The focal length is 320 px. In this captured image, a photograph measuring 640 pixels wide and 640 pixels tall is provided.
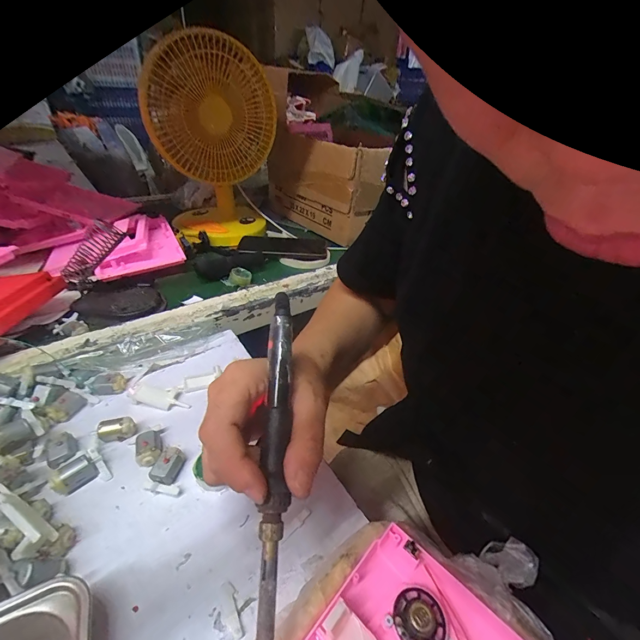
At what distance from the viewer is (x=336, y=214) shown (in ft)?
2.119

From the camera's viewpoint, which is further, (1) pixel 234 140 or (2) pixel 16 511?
(1) pixel 234 140

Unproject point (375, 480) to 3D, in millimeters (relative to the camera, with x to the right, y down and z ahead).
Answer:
(59, 171, 344)

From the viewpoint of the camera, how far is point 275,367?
206 millimetres

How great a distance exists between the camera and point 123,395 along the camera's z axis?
1.106 feet

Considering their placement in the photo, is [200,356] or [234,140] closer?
[200,356]

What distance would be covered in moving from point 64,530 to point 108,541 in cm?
3.0

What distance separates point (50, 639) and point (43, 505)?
0.286 feet

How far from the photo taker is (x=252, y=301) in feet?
1.544

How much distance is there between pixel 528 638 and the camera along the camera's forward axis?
178 mm

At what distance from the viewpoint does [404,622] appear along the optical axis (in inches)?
7.05

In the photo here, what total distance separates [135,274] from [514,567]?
562mm

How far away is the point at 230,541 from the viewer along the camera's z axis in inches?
9.38

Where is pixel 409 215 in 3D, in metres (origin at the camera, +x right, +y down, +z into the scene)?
(0.076, -0.089, 0.274)

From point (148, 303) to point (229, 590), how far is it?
36.5 cm

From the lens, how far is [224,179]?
0.597 meters

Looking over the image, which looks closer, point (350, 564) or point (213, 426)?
point (213, 426)

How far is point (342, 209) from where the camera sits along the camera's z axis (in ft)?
2.031

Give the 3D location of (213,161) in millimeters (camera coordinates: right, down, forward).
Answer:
(-193, -287, 585)

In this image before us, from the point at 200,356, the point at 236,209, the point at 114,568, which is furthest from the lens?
the point at 236,209

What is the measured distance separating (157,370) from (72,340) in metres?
0.111

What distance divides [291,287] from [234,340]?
13.7cm

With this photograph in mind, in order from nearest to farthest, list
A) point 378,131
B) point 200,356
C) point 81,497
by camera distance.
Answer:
point 81,497
point 200,356
point 378,131
